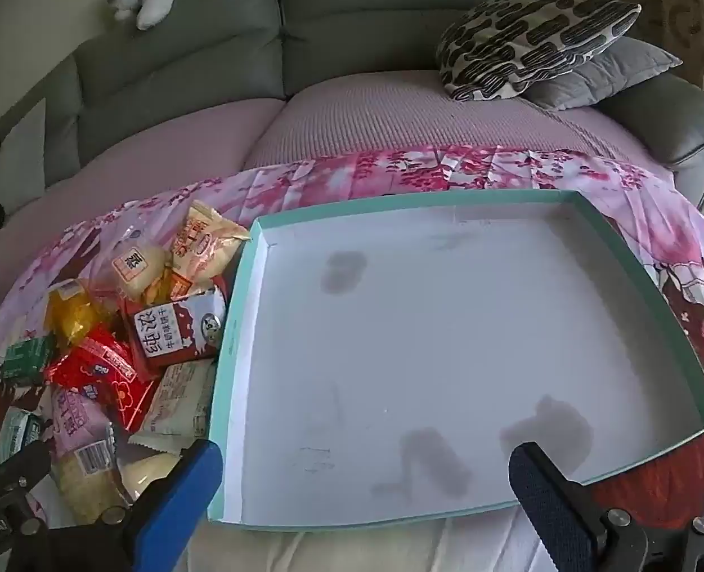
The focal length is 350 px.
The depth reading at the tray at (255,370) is 210 mm.
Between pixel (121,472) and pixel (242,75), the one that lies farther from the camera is pixel (242,75).
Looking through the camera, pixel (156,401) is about 187 mm away.
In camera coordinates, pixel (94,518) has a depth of 130 mm.
